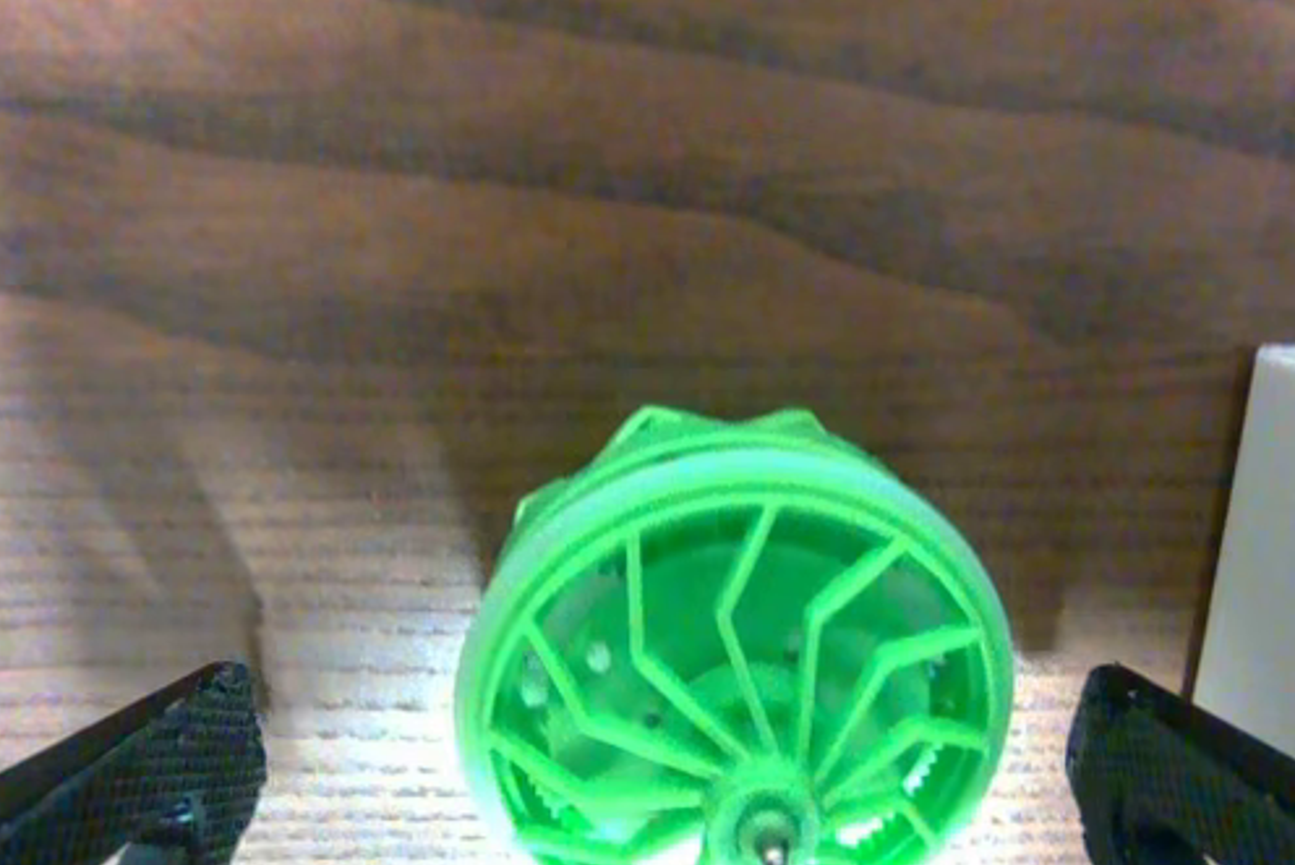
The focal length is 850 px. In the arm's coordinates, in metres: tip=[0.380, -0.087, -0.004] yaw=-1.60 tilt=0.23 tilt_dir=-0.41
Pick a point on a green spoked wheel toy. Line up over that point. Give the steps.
Green spoked wheel toy: at (740, 646)
Where the gripper would land: (645, 712)
Error right in the image ≈ 0.008 m
Error up in the image ≈ 0.015 m
Image right, in the arm's axes = (cos(yaw), sin(yaw)) = (cos(-1.60), sin(-1.60)) = (-0.029, -1.000)
Image up, in the arm's axes = (-sin(yaw), cos(yaw)) = (1.000, -0.029)
Move = error right × image right + error up × image up = 0.008 × (-0.029, -1.000) + 0.015 × (1.000, -0.029) = (0.015, -0.008) m
Target = tip + move = (0.380, -0.087) + (0.015, -0.008) = (0.395, -0.095) m
Length of the move = √(0.015² + (-0.008)²) = 0.017 m
Lined up already (within 0.02 m)? 0.017 < 0.02, so yes
